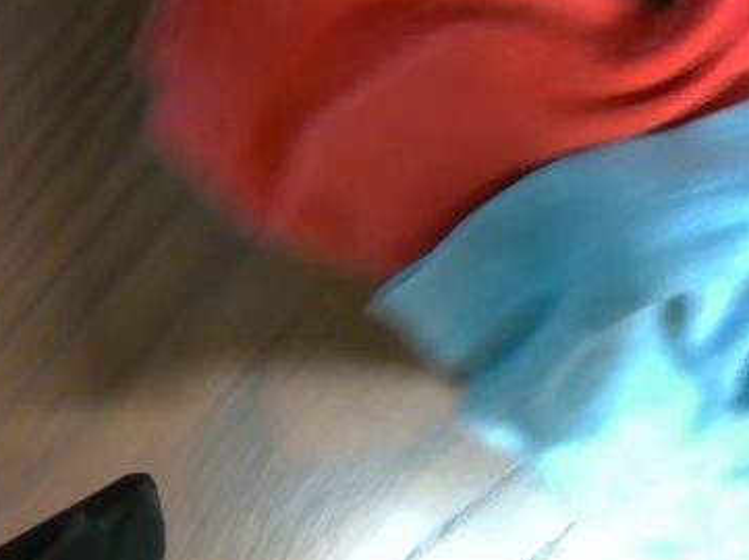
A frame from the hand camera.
**Question:** If the image were flipped top to bottom before planning, on which side, right or left, would the blue shirt at (739, 264) appear?
**Answer:** right

**Question:** With sorted(objs, key=lambda o: -o.x), would the blue shirt at (739, 264) appear after or before a detection at the image's centre column?
**Answer:** before

